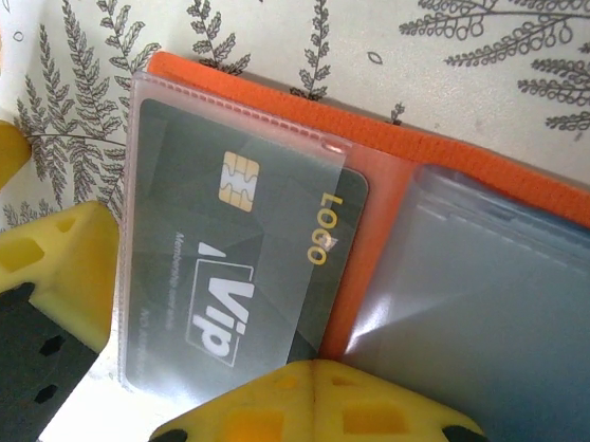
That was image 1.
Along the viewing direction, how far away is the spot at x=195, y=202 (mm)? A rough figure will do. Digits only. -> 93
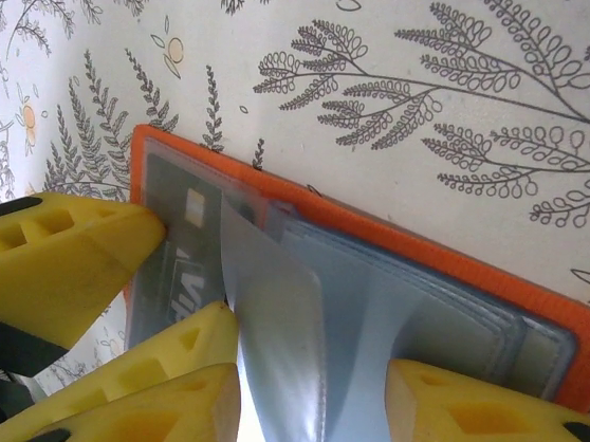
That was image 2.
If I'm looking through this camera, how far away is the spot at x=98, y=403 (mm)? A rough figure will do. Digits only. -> 93
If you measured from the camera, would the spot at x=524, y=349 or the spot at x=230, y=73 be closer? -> spot at x=524, y=349
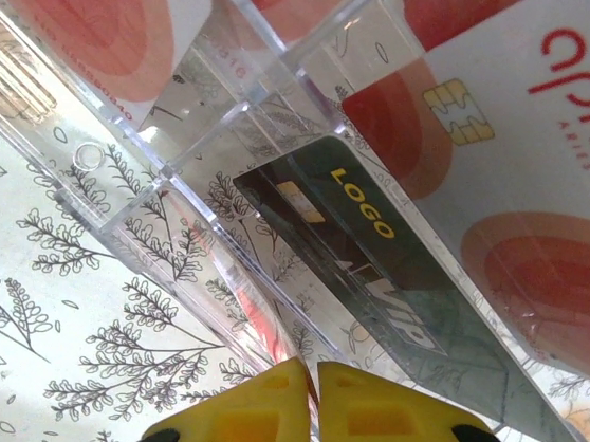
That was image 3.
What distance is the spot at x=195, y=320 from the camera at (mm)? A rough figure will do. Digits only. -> 136
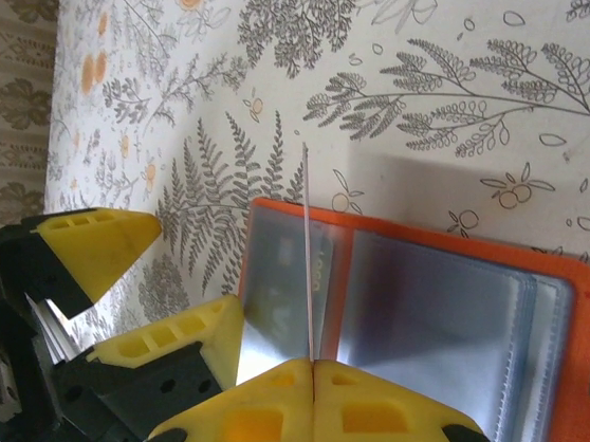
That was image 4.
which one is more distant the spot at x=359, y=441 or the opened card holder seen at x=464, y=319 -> opened card holder seen at x=464, y=319
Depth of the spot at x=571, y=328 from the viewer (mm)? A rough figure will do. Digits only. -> 97
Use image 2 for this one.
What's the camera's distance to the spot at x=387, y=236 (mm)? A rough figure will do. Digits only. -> 93
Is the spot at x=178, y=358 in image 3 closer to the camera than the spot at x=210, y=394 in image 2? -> No
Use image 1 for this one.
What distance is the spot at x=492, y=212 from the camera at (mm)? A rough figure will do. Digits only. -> 64
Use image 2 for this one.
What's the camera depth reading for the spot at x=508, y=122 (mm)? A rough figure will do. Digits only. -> 73
